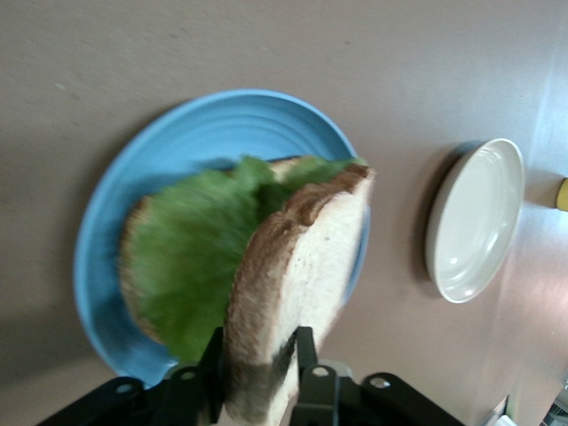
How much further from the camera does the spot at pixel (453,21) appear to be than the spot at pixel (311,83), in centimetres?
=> about 7.8 cm
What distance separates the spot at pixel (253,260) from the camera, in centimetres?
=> about 12.1 cm
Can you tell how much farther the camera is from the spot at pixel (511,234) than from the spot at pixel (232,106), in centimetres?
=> about 27.3 cm
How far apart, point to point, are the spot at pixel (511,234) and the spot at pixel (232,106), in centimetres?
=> about 44.4 cm
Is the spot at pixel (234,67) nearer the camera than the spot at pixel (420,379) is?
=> yes
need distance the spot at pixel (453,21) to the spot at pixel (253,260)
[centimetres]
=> about 32.9 cm
